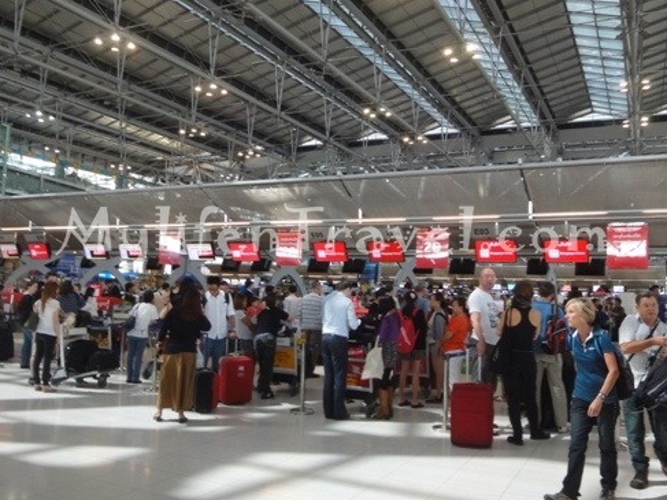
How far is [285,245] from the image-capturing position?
14250mm

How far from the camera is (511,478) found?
5.32m

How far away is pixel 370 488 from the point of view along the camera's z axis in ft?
16.3

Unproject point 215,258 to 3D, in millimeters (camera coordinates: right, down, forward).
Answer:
(-3223, 222, 16677)

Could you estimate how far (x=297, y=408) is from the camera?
8.30 metres

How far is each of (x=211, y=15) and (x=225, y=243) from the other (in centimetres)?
586

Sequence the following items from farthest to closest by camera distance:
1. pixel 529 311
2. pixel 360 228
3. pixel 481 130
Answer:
pixel 481 130 > pixel 360 228 > pixel 529 311

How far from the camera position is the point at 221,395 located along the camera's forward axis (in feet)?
28.5

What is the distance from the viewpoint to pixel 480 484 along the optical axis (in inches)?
202

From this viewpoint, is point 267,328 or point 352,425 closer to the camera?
point 352,425

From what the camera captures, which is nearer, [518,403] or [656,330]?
[656,330]

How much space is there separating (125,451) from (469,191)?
736cm

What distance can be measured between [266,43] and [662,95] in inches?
676

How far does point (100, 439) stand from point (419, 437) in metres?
3.42

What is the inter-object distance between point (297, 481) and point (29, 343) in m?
8.28

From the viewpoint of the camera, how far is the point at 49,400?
27.4ft

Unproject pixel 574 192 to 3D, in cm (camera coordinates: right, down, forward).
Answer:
(409, -98, 1033)

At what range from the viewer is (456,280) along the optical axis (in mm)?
23223

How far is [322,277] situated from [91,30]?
1157 cm

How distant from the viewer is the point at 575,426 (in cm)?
445

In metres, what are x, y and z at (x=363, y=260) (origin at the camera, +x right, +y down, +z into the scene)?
(0.95, 0.34, 19.20)

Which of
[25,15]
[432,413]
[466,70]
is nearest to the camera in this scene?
[432,413]

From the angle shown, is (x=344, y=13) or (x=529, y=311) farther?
(x=344, y=13)
